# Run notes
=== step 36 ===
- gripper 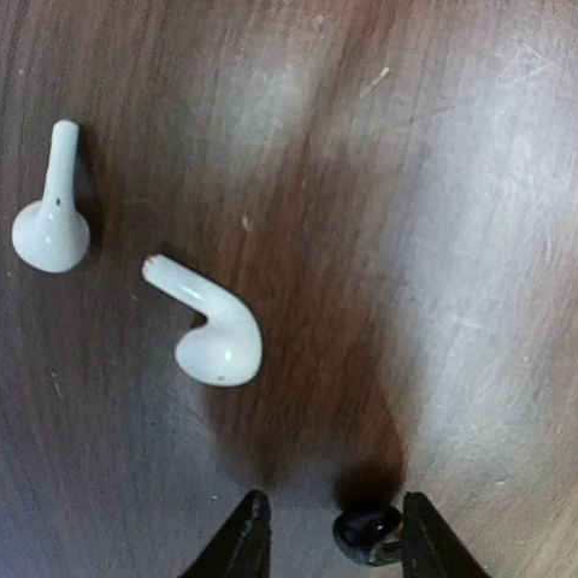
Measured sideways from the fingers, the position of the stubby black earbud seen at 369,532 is 0.8 centimetres right.
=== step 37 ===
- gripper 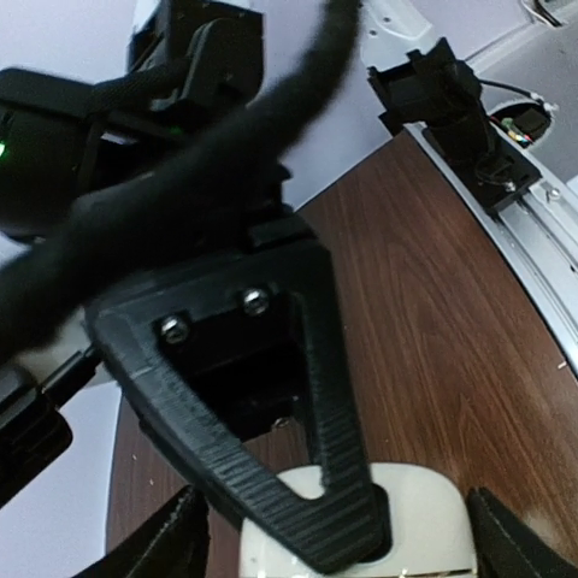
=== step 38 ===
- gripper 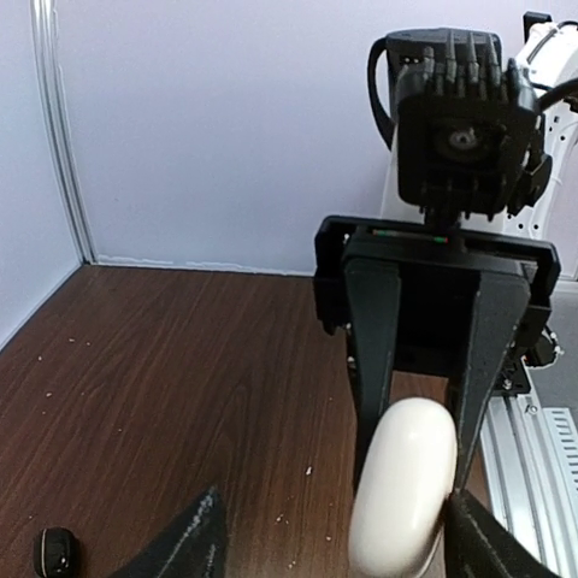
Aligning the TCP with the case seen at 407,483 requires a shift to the right.
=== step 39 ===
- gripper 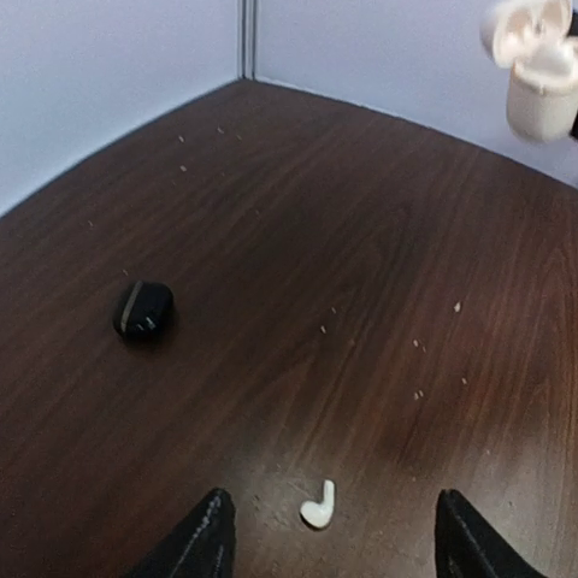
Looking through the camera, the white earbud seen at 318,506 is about 22.5 centimetres away.
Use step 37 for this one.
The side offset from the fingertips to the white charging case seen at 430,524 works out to 2.0 centimetres right.
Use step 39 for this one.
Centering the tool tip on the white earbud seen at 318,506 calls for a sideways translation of 1.0 centimetres left.
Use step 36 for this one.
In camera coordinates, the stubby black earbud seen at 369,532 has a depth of 9.1 centimetres.
